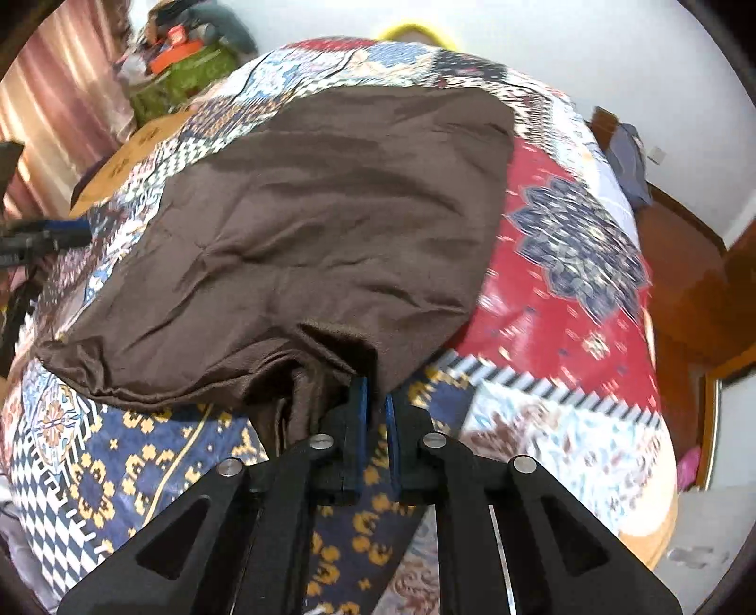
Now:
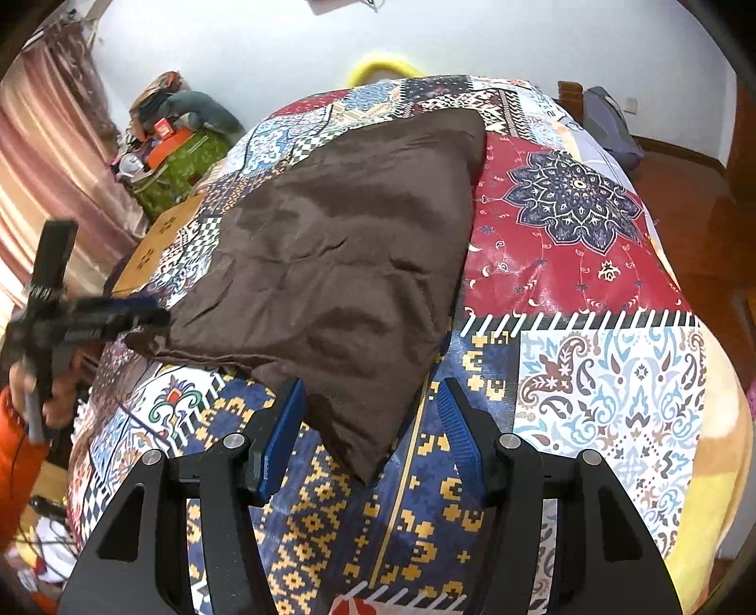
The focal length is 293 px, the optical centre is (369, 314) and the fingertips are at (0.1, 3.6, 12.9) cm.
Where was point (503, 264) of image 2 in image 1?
[487, 298]
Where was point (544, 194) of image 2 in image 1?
[554, 229]
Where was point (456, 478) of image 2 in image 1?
[371, 512]
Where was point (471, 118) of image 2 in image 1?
[501, 115]
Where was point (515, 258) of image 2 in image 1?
[501, 295]
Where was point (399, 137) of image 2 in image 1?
[420, 111]
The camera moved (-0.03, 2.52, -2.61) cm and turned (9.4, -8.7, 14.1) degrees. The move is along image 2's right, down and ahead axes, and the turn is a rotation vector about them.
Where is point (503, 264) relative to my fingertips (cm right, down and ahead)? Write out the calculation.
In image 1: (487, 298)
Lens distortion: small
With the camera's turn undone = (487, 298) rotated by (-9.4, 8.7, -14.1) degrees = (539, 310)
Shift in y = 310 − 264 = 46 px
Pixels from centre = 310 − 314 = -4 px
Depth = (focal length × move down − pixels from centre × move ahead) ÷ shift = (293 × 2.52 − (-4) × (-2.61)) ÷ 46 = (738.36 − 10.44) ÷ 46 = 727.92 ÷ 46 = 15.8 cm
Right of the camera ≈ 7.9 cm
Down from the camera ≈ -2.9 cm
From the fingertips = (right, down, depth) − fingertips = (7.9, -2.9, 15.8) − (0.1, 3.6, 12.9) = (7.8, -6.5, 2.9) cm
Is that point where the fingertips would close? no
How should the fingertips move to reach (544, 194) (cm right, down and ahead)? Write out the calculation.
In image 1: (554, 229)
Lens distortion: too large to triangulate
Depth ≈ 16.1 cm
Right of the camera ≈ 11.9 cm
Down from the camera ≈ -8.2 cm
From the fingertips = (right, down, depth) − fingertips = (11.9, -8.2, 16.1) − (0.1, 3.6, 12.9) = (11.8, -11.8, 3.2) cm
Is that point where the fingertips would close? no
